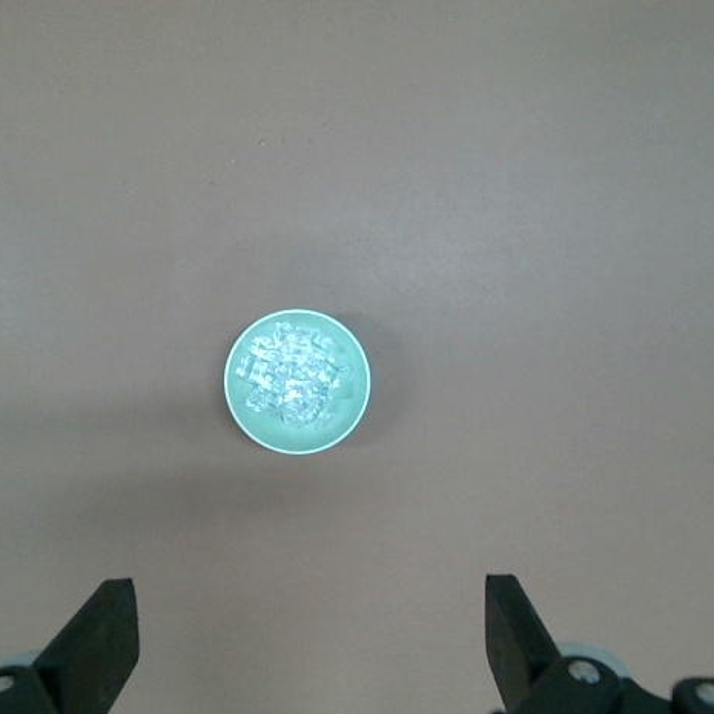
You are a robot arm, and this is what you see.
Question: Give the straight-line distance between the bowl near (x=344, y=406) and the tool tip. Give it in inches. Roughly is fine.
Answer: 16 in

